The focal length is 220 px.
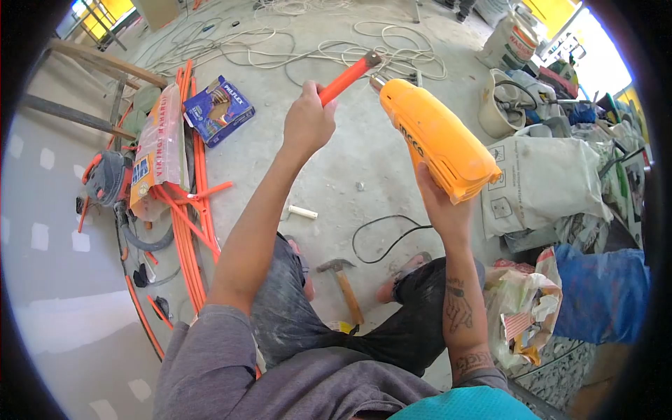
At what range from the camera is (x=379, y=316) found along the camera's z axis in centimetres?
75.4

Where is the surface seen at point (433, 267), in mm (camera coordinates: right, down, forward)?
(224, 109, 417)

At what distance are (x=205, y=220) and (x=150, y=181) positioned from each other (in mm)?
283

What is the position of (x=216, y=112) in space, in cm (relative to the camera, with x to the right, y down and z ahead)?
(-51.0, -47.6, 79.7)

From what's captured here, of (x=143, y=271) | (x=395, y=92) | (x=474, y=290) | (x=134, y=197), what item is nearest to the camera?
(x=395, y=92)

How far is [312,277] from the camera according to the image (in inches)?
31.14

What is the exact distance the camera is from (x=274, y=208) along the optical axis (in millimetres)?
304

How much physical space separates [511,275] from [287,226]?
0.757 metres

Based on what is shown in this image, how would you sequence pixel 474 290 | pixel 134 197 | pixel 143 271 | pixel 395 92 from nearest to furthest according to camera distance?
pixel 395 92
pixel 474 290
pixel 134 197
pixel 143 271

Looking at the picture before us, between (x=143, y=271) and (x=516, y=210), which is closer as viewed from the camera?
(x=516, y=210)

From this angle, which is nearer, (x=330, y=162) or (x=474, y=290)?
(x=474, y=290)

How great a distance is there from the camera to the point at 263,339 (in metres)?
0.376

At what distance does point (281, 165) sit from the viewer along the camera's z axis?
0.295m

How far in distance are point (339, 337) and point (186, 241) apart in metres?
0.696

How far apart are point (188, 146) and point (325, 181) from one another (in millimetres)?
667

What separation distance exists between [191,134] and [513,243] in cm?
155.5

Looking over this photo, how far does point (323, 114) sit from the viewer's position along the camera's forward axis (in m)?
0.303

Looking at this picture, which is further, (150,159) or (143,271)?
(143,271)

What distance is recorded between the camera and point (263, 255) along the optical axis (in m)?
0.312

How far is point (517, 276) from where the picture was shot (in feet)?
1.158

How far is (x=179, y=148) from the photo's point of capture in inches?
25.46

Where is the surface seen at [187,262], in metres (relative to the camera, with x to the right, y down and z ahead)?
(-0.569, 0.182, 0.719)

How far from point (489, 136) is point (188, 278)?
60.73 inches
